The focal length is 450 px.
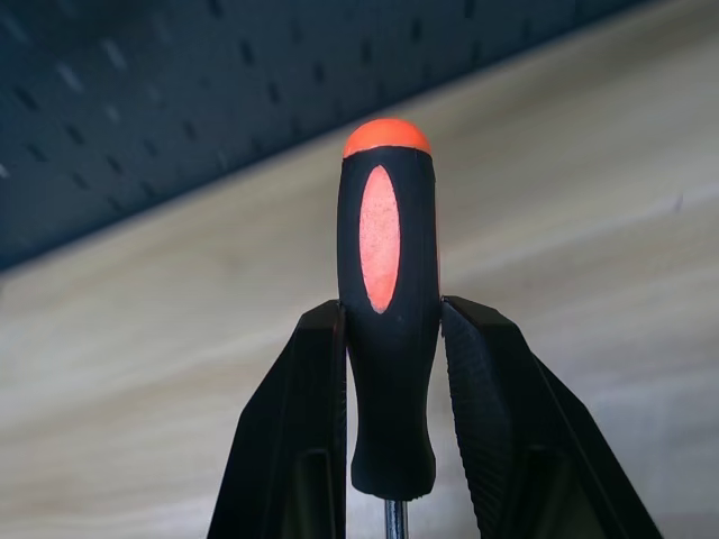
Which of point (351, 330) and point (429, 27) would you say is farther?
point (429, 27)

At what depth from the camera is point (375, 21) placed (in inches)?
7.50

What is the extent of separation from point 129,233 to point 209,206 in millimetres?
67

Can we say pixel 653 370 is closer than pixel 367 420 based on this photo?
No

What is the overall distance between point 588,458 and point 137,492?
0.233 m

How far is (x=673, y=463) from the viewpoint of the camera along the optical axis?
14.8 cm

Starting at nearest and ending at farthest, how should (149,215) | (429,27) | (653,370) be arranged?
(653,370), (429,27), (149,215)

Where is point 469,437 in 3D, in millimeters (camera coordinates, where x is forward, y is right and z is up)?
(80, 20, -30)

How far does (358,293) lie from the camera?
0.096 meters

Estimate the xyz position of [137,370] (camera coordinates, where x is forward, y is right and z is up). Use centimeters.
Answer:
(25.4, -12.9, -5.6)

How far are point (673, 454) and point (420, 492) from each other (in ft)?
0.356

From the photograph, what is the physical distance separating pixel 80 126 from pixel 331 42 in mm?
134

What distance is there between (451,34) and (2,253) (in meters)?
0.327

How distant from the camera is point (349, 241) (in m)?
0.098

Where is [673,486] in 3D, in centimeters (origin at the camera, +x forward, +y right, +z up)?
(14.6, 10.4, -7.2)

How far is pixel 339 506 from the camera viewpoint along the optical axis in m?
0.063

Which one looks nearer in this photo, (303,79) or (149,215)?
(303,79)

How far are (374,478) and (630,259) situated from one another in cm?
14.3

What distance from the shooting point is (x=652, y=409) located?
15.6 cm

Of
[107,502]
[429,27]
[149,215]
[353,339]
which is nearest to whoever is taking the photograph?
[353,339]

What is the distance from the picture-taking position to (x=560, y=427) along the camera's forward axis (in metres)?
0.064

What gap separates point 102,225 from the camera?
295mm

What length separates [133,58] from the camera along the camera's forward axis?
7.53 inches
